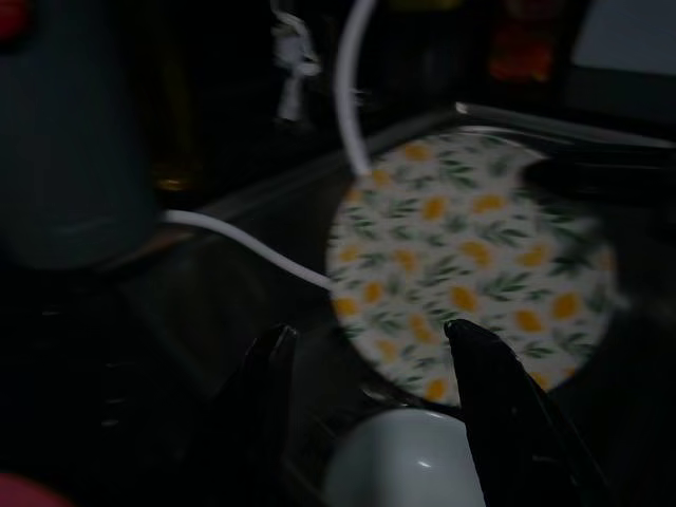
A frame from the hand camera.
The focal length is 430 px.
As seen in the photo, which lies farther from the camera: the white bowl at (x=408, y=465) or the point at (x=99, y=202)? the white bowl at (x=408, y=465)
What's the camera's distance to the point at (x=278, y=149)? 46.1cm
Let me check the distance from the point at (x=36, y=130) to the white bowl at (x=408, y=465). 34.4cm
